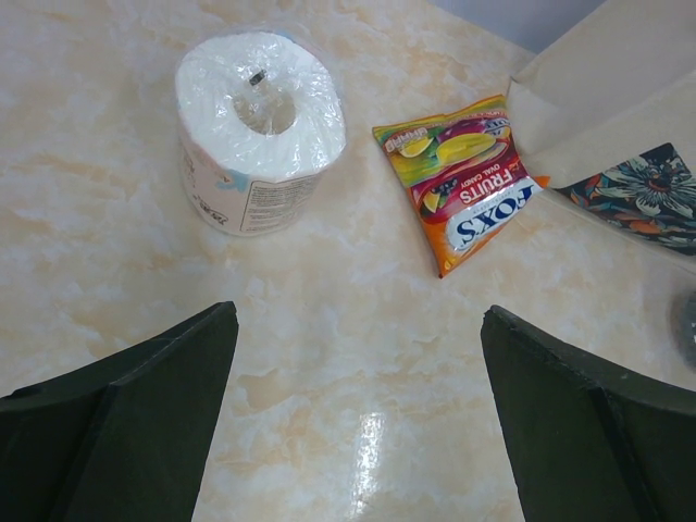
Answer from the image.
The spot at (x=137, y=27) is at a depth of 36.4 cm.
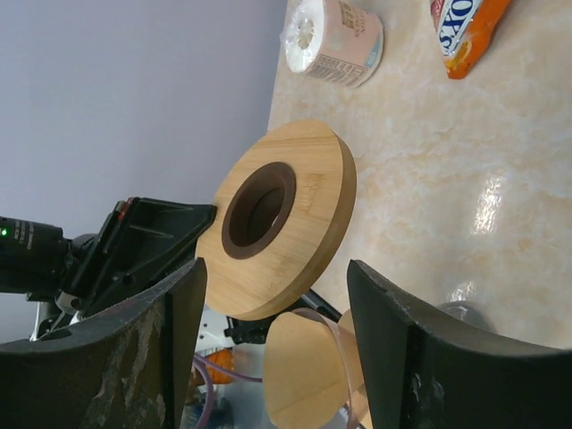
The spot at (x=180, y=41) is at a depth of 71.3 cm.
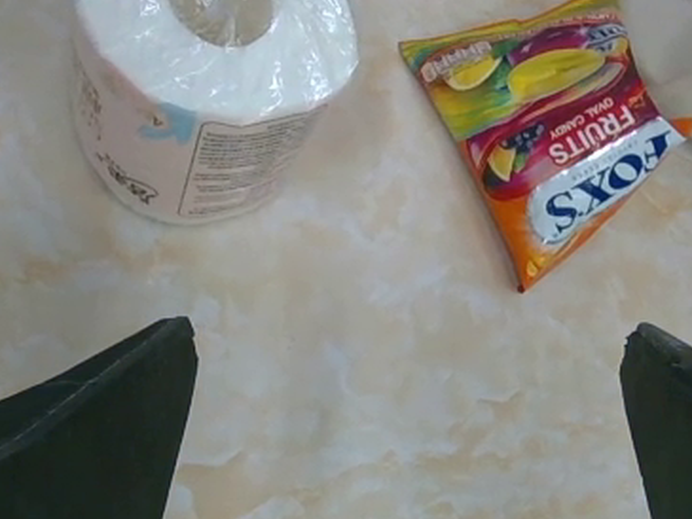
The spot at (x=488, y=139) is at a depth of 39.3 cm.
